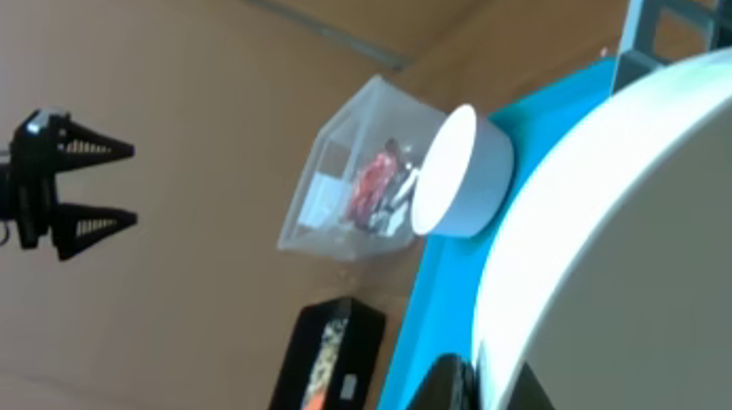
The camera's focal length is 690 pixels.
depth of the surface at (149,208) (inches):
45.0
the surface at (307,320) distance to camera (inches):
38.5
the surface at (153,170) rearward offset from the surface at (584,41) (inches):
24.1
